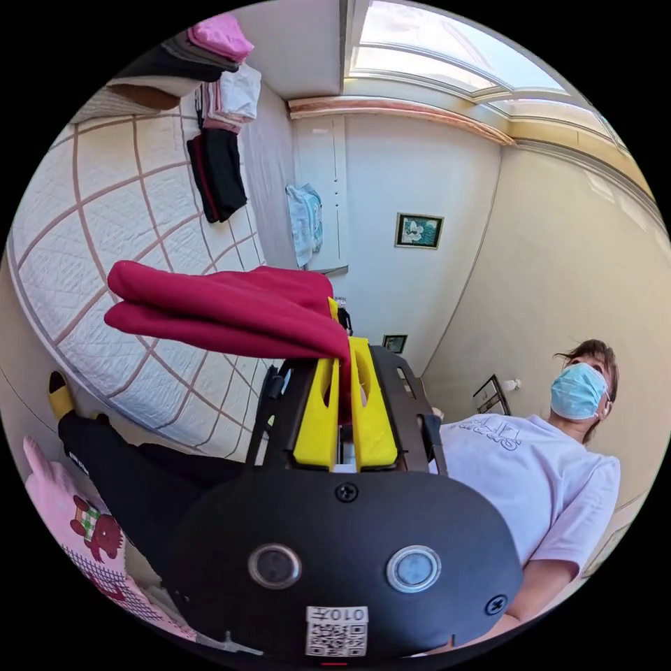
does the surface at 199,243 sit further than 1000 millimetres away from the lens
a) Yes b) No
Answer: b
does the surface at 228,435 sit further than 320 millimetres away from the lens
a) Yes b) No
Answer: a
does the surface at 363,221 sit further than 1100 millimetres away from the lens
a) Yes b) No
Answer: a
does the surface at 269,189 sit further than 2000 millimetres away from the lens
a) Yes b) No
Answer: b
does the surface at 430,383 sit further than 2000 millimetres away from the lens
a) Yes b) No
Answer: a
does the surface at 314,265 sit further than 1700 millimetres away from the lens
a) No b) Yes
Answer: b
